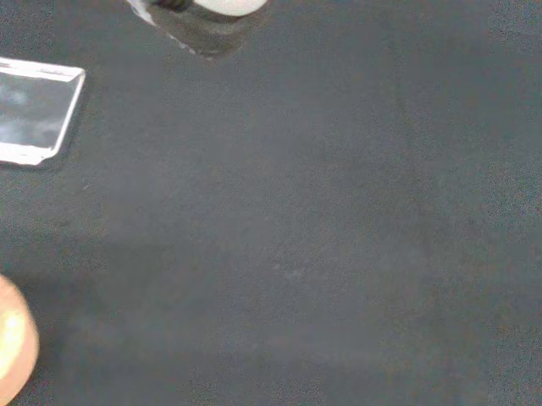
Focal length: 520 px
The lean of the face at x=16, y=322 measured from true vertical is 84 deg.
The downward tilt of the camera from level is 51 deg.
